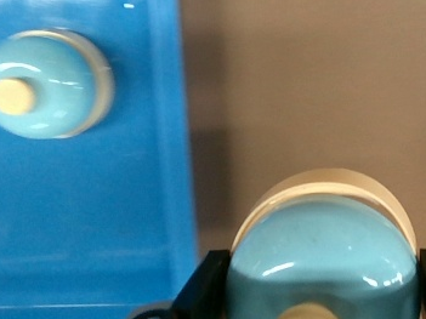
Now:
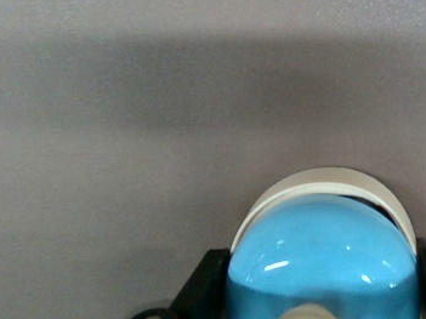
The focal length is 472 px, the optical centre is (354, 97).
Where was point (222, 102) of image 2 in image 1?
out of view
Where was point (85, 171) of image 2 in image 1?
out of view
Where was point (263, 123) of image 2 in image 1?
out of view
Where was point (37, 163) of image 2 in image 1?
out of view
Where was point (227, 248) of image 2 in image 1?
on the gripper
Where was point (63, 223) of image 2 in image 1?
out of view
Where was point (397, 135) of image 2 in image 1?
out of view
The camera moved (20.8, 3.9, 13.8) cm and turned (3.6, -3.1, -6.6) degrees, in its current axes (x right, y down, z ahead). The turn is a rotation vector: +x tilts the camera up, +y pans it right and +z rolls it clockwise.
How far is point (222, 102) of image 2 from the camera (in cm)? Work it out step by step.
In image 1: out of view, so can't triangulate
Estimated depth ≈ 15.0 cm
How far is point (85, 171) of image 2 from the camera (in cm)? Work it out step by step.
In image 1: out of view, so can't triangulate
Estimated depth ≈ 15.5 cm
